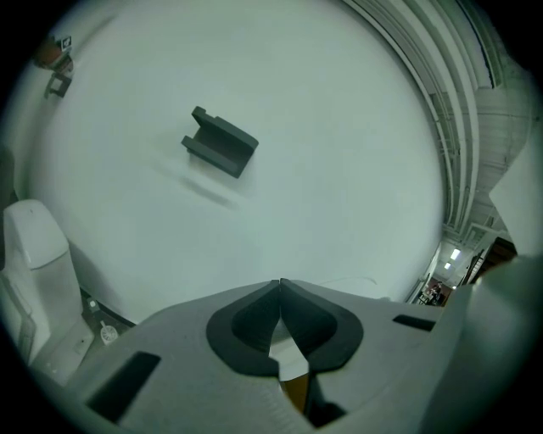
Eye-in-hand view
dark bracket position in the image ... (221, 142)
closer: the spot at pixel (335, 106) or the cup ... not visible
